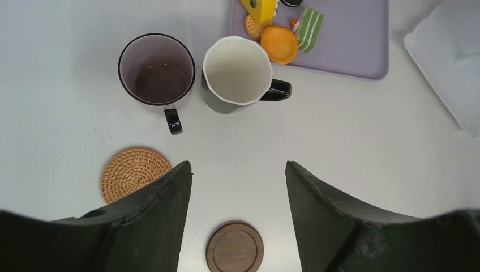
Which sideways error, right or left from the camera's view, does the gripper have when the mauve mug is the reference?
Right.
Would the mauve mug be on the right or left hand side of a person facing the camera head-on?
Right.
